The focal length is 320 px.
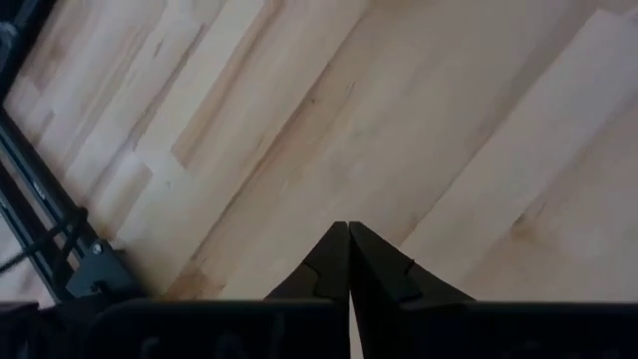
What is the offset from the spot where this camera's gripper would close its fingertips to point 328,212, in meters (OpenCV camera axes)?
(-0.004, 0.005, 0.150)

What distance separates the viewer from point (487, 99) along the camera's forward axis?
0.734 feet

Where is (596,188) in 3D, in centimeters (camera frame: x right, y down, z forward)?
(17.0, 0.4, 19.8)

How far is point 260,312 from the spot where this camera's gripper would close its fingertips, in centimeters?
7.7

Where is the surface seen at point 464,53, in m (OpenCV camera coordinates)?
(0.103, -0.093, 0.232)

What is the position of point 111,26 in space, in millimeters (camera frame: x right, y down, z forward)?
(-247, -184, 376)

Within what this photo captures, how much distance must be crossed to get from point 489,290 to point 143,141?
345mm

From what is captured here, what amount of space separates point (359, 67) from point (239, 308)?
25.2cm

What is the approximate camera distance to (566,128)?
0.675ft

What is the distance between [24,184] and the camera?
39.3cm

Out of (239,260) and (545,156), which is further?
(239,260)

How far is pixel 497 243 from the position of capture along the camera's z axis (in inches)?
8.46

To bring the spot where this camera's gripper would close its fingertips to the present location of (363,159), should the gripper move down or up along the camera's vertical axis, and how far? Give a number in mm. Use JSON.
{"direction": "up", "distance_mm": 38}

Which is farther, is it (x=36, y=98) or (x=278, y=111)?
(x=36, y=98)

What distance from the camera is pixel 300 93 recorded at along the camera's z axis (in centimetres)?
27.6

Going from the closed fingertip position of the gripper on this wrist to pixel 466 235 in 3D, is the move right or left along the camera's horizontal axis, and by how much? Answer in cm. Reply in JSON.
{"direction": "right", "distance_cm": 9.0}

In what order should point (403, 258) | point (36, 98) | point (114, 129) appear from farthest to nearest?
point (36, 98) > point (114, 129) > point (403, 258)

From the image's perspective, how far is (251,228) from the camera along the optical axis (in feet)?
0.929

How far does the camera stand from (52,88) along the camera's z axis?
15.91 inches

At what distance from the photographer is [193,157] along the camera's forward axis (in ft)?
1.023

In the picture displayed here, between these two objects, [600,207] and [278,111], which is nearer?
[600,207]

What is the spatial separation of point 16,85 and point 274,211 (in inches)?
17.08

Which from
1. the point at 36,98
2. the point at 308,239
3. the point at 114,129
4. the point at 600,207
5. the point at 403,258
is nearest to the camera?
the point at 403,258

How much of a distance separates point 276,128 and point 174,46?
0.515ft

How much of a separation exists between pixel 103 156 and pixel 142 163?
61 millimetres

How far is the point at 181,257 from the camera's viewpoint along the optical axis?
12.10 inches
